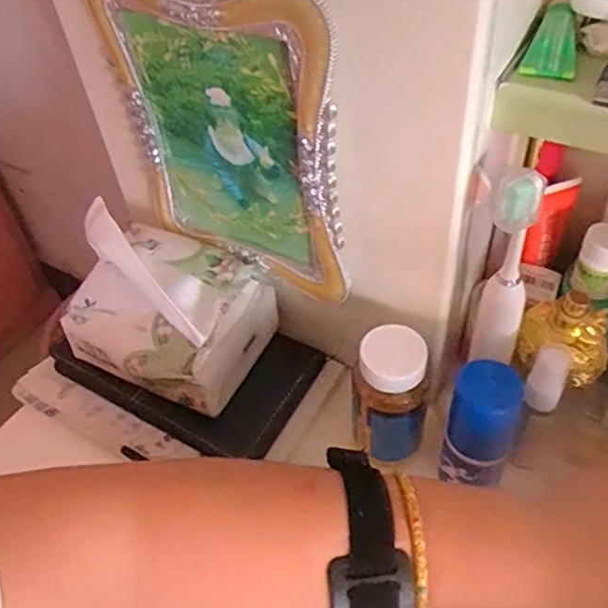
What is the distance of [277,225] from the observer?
0.372 m

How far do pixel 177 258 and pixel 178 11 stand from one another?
163mm

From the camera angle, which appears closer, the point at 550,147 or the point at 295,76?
the point at 295,76

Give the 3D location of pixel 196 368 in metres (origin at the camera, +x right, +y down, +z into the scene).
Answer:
(-0.064, 0.038, 0.361)

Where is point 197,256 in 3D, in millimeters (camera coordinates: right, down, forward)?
(-71, -32, 399)

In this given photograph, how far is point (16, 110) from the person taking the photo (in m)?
0.676

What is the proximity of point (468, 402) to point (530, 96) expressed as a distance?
0.551 feet

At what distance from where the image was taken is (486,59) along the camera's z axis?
0.818 ft

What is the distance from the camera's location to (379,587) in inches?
10.20

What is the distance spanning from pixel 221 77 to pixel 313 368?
0.231m

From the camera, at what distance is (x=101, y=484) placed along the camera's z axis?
0.254 m

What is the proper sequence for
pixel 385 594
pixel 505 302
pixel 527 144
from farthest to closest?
pixel 527 144 → pixel 505 302 → pixel 385 594

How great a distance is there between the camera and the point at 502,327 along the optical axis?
13.53 inches

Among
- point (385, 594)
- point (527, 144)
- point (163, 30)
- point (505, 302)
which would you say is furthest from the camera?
point (527, 144)

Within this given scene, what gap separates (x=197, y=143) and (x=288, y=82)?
0.093 m

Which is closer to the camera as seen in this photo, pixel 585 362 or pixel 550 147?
pixel 585 362

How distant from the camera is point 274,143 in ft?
1.062

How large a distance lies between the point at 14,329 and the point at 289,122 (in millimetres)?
974

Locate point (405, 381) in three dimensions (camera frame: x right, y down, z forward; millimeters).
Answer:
(59, 44, 350)

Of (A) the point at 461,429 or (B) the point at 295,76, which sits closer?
(B) the point at 295,76

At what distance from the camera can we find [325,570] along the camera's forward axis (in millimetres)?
259

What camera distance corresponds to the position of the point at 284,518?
0.866 feet

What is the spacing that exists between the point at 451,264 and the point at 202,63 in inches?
6.87
